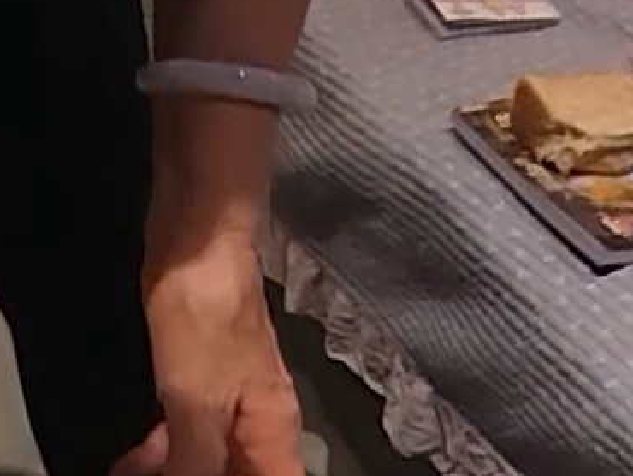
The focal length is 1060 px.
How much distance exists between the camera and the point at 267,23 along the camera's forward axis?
416 mm

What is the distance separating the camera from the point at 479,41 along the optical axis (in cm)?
77.5

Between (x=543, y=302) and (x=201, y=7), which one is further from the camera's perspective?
(x=543, y=302)

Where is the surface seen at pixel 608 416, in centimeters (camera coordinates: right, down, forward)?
(15.1, 9.2, 53.6)

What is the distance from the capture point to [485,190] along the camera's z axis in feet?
2.13

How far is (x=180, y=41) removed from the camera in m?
0.42

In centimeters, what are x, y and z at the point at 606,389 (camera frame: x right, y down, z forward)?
(15.1, 7.9, 53.8)

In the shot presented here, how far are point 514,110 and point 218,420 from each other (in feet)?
1.09

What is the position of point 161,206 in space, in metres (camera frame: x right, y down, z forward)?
(-0.059, -0.012, 0.411)

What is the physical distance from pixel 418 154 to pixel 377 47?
0.14 metres

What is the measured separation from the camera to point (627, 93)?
64.8 centimetres

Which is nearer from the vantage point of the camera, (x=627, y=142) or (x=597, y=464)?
(x=597, y=464)

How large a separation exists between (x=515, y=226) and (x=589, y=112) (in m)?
0.09

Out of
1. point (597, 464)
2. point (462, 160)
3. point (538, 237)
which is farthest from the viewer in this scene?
point (462, 160)

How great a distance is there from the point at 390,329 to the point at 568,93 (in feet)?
0.75

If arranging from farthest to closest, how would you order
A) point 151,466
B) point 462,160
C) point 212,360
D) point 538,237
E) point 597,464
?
point 462,160
point 538,237
point 597,464
point 151,466
point 212,360

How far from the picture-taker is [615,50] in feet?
2.54

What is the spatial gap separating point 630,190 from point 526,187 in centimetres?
6.8

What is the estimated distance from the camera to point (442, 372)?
698 millimetres

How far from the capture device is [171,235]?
403mm

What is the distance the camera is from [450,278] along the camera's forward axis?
671 mm

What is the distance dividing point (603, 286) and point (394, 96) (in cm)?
23.4

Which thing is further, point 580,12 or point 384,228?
point 580,12
